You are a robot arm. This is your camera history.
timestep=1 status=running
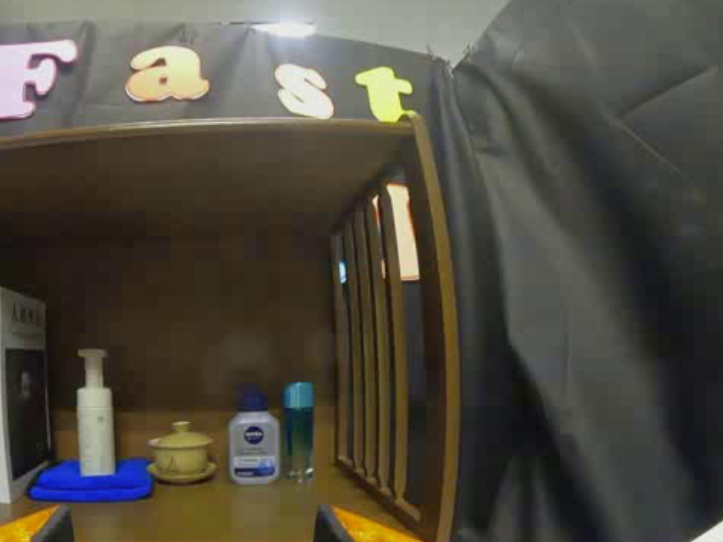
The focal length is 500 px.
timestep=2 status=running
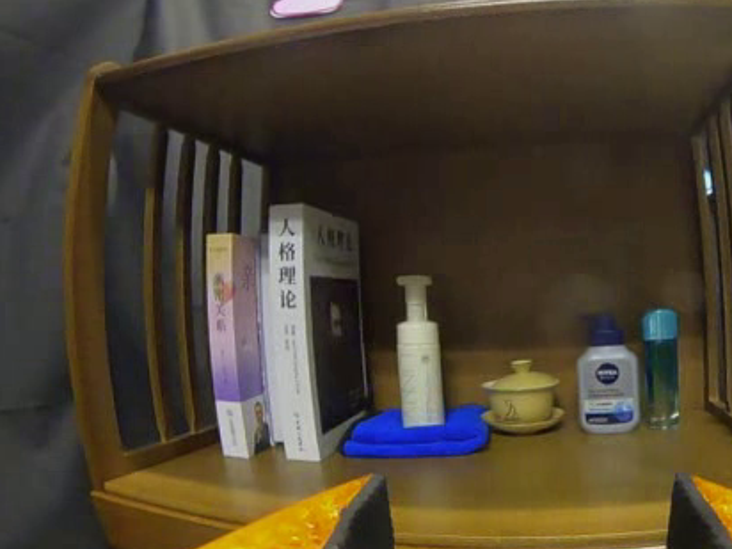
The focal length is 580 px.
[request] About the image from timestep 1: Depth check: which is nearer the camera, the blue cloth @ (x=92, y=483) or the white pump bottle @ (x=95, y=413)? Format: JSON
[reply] {"result": "blue cloth"}
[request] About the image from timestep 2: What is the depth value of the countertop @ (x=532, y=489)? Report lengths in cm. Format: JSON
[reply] {"result_cm": 41.0}
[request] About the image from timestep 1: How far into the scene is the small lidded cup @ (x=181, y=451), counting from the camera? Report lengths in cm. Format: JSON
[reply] {"result_cm": 52.5}
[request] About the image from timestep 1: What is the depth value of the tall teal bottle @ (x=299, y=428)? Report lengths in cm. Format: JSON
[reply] {"result_cm": 57.9}
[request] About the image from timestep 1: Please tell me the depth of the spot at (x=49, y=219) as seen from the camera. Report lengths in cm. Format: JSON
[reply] {"result_cm": 51.3}
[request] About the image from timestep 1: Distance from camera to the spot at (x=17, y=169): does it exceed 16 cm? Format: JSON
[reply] {"result": true}
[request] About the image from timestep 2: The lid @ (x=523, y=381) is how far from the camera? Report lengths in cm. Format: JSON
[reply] {"result_cm": 57.9}
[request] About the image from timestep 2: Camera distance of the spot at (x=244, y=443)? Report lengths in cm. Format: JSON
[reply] {"result_cm": 53.8}
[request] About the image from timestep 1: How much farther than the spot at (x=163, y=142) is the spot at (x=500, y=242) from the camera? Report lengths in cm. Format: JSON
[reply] {"result_cm": 94.9}
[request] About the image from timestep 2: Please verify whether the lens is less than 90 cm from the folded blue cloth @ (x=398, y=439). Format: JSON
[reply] {"result": true}
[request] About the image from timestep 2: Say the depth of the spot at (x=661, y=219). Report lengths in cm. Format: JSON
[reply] {"result_cm": 61.8}
